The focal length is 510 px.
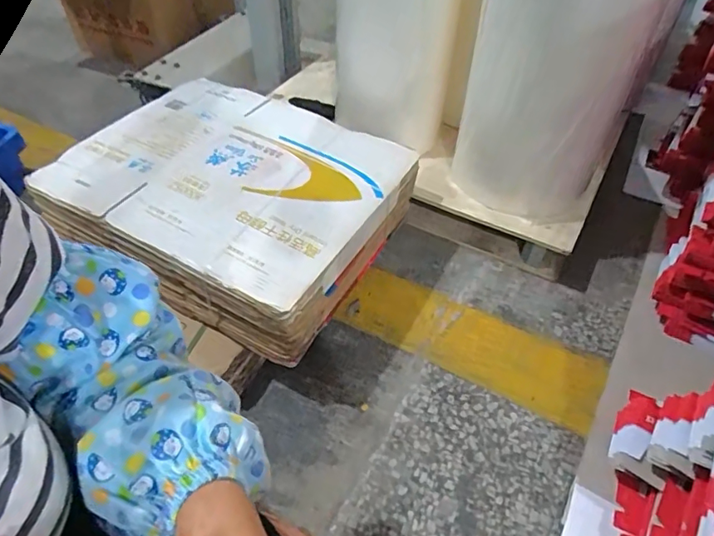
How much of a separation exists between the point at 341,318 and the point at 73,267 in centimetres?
62.9

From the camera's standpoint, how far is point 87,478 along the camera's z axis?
287 millimetres

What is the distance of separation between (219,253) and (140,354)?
1.309ft

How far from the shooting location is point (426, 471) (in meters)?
0.76

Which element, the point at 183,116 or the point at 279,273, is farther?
the point at 183,116

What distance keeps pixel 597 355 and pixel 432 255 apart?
34.9 centimetres

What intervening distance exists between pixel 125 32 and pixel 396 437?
1.27 metres

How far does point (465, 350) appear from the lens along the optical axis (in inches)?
35.05

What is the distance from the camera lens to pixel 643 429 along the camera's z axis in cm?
72.3

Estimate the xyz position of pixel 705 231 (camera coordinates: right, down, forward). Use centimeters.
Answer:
(53.8, -5.6, 79.1)

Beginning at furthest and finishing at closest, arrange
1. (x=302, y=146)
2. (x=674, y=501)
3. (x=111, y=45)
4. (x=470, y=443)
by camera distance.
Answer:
(x=111, y=45) > (x=302, y=146) > (x=470, y=443) > (x=674, y=501)

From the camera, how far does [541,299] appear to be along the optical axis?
96.6cm

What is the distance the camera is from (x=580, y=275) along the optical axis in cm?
99.3

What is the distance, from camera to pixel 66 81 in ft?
4.44

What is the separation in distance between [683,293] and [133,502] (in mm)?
903

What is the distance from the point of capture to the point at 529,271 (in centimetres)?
100.7

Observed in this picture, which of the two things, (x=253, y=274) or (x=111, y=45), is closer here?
(x=253, y=274)

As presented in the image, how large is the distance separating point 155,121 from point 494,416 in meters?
0.78

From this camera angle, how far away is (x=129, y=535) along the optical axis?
0.29m

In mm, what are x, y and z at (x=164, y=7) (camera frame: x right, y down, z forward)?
(-510, -687, 1356)

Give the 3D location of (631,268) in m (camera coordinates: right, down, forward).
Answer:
(0.539, 0.001, 1.007)

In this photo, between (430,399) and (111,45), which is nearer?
(430,399)

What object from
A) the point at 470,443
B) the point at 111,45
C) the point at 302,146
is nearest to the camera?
the point at 470,443
